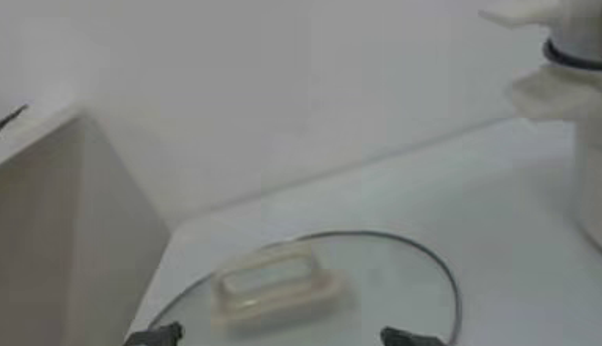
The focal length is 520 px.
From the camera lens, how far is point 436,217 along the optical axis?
50.8 centimetres

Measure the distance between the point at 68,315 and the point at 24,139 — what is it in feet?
1.20

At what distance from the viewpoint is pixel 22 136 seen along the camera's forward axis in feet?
1.74

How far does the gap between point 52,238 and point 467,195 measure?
22.44 inches

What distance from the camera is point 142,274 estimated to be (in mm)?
755

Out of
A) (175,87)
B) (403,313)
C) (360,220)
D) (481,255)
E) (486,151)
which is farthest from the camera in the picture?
(175,87)

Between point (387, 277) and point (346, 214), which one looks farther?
point (346, 214)

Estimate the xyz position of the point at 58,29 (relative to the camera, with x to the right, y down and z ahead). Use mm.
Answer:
(-302, -179, 633)

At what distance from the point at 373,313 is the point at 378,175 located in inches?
10.70

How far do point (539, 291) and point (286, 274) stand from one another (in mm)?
186

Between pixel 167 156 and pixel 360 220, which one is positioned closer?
pixel 360 220

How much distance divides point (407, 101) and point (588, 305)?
1.230ft

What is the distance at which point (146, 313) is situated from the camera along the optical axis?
51.9cm

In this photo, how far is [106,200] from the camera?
2.339 feet

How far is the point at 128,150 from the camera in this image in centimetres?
68.9

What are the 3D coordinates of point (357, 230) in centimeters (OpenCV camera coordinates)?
(5.6, 5.9, 52.6)

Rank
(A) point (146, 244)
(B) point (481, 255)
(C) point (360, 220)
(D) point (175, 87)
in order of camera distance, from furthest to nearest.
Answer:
(A) point (146, 244) → (D) point (175, 87) → (C) point (360, 220) → (B) point (481, 255)

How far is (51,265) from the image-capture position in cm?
74.3

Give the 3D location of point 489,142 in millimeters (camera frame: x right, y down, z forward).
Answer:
(219, -35, 625)

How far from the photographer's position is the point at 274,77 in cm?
65.8

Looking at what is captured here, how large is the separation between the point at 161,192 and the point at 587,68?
544 millimetres

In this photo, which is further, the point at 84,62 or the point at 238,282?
the point at 84,62

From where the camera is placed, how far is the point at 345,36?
0.64 metres
